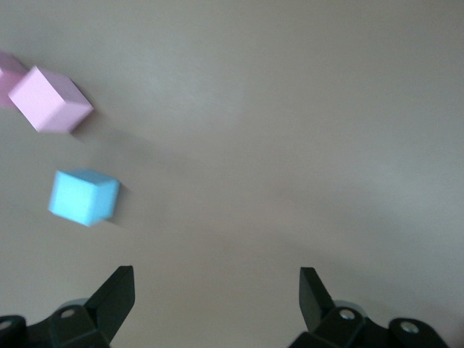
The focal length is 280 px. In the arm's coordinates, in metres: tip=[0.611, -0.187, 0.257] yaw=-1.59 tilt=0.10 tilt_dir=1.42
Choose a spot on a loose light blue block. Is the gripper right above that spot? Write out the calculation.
Loose light blue block: pixel (83, 196)
Where the gripper would land: (245, 205)
Offset right in the image ≈ -0.220 m
Offset up in the image ≈ 0.023 m
Image right, in the arm's axes = (cos(yaw), sin(yaw)) = (cos(-1.59), sin(-1.59)) = (-0.019, -1.000)
Image up, in the arm's axes = (-sin(yaw), cos(yaw)) = (1.000, -0.019)
Move = offset right * image right + offset up * image up = -0.220 * (-0.019, -1.000) + 0.023 * (1.000, -0.019) = (0.027, 0.220) m
Goal = tip + move = (0.611, -0.187) + (0.027, 0.220) = (0.638, 0.033) m
Distance to move = sqrt(0.027^2 + 0.220^2) = 0.222 m
Lined up (within 0.02 m)? 0.222 >= 0.02, so no
